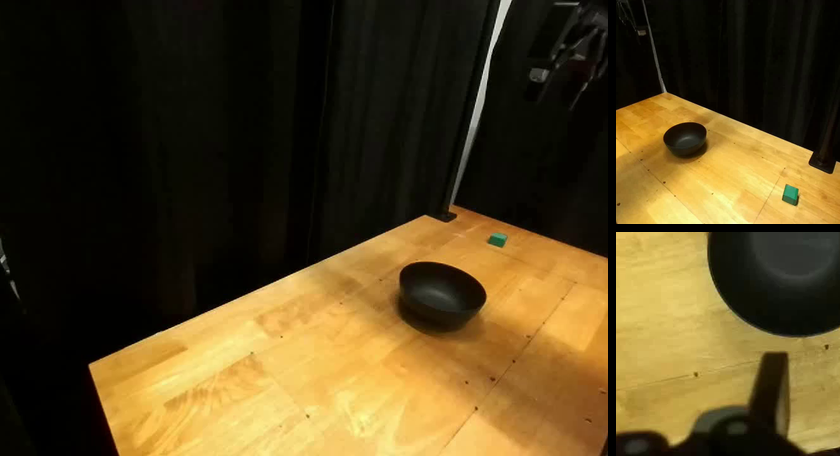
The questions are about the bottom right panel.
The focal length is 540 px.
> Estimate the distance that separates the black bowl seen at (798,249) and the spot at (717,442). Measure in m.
The estimated distance from the spot at (717,442) to the black bowl seen at (798,249) is 0.444m.
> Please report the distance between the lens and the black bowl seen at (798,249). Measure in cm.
The black bowl seen at (798,249) sits 53.6cm from the camera.
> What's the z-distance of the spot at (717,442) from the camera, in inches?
The spot at (717,442) sits 4.4in from the camera.
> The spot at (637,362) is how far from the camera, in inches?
From the lens, the spot at (637,362) is about 24.1in away.
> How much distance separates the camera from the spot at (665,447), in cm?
Looking through the camera, the spot at (665,447) is about 11.3cm away.
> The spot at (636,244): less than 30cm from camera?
No
